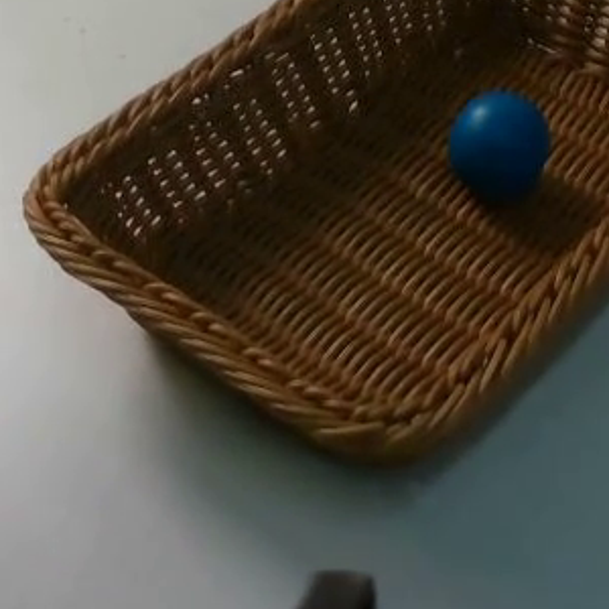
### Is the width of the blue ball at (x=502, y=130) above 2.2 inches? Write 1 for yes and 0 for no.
0

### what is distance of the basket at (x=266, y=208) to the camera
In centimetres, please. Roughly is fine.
54 centimetres.

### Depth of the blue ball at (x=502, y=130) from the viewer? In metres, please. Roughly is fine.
0.52 metres.

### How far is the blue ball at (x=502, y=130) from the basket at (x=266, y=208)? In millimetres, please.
109 millimetres.

